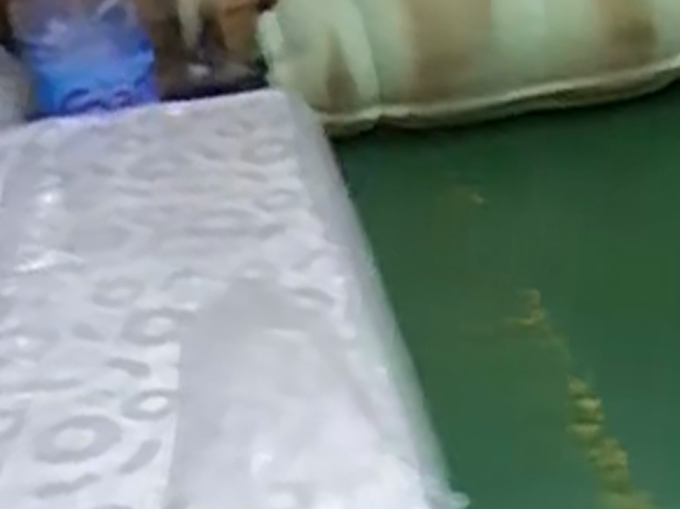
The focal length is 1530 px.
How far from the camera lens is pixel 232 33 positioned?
4.644ft

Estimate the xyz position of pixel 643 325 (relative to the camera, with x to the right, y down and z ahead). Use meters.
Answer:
(0.245, 0.058, 1.228)

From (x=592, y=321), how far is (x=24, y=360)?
51.9 cm

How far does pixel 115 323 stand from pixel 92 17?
386 mm

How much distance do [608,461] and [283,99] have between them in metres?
0.459

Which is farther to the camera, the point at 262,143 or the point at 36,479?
the point at 262,143

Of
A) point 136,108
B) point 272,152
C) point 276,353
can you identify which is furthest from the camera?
point 136,108

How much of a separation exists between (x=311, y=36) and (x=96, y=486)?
2.304 feet

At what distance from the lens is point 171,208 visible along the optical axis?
1140mm

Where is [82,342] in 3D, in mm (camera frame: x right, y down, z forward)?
(-158, 54, 947)

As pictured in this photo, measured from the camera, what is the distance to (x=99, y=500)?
0.790 metres

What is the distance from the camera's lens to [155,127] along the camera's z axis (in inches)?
49.43

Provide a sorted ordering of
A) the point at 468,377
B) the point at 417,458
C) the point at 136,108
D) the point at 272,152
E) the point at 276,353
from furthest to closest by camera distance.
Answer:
the point at 136,108 → the point at 272,152 → the point at 468,377 → the point at 276,353 → the point at 417,458

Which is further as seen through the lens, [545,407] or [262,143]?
[262,143]

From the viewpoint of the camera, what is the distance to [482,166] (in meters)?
1.397

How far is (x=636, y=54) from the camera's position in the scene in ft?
4.793

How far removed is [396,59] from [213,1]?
0.181 m

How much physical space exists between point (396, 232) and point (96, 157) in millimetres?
324

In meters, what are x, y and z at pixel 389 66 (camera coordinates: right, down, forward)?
(0.046, -0.177, 1.440)

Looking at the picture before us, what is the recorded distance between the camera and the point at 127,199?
1170 millimetres

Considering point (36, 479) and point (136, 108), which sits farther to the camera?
point (136, 108)

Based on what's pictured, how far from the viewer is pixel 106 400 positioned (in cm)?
88.8

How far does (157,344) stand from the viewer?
36.63 inches
